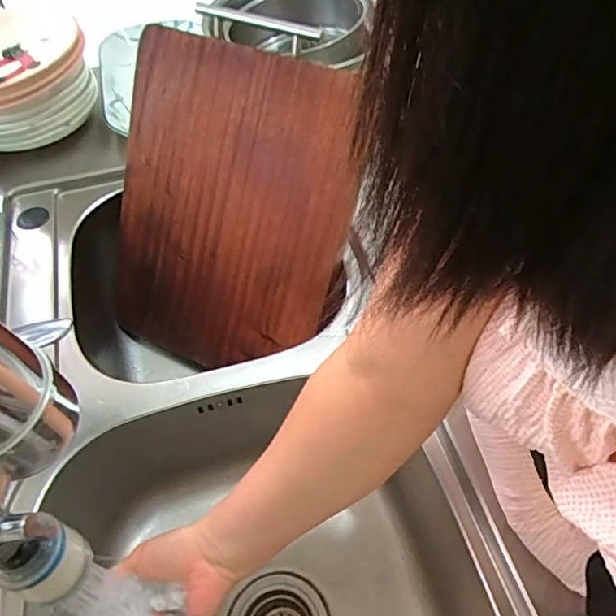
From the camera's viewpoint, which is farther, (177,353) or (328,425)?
(177,353)

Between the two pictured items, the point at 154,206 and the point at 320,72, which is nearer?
the point at 320,72

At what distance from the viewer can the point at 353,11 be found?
28.39 inches

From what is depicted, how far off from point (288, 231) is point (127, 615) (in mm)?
395

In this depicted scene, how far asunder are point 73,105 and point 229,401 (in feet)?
1.471

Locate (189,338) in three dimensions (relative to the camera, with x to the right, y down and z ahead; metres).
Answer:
(-0.161, 0.041, 0.721)

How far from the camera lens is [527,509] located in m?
0.376

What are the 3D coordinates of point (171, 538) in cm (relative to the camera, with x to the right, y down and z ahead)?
(-11.1, 18.8, 43.4)

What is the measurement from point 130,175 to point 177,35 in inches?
7.01

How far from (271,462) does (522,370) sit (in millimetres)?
200

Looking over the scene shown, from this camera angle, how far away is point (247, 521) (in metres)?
0.395

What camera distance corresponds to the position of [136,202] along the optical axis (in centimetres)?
67.3

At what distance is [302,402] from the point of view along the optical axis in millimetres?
379

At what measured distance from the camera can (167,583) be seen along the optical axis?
427mm

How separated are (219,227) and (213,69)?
0.177 m

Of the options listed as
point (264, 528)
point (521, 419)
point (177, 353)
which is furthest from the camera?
point (177, 353)

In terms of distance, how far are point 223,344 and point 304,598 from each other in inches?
12.37

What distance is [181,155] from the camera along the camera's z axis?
63.4cm

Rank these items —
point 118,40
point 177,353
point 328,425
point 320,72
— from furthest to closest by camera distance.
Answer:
point 118,40 → point 177,353 → point 320,72 → point 328,425

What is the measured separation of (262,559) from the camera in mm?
406

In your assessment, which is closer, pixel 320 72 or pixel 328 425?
pixel 328 425

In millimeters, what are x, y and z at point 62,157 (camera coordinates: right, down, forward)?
(-329, -202, 708)

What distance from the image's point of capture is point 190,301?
69.9 cm
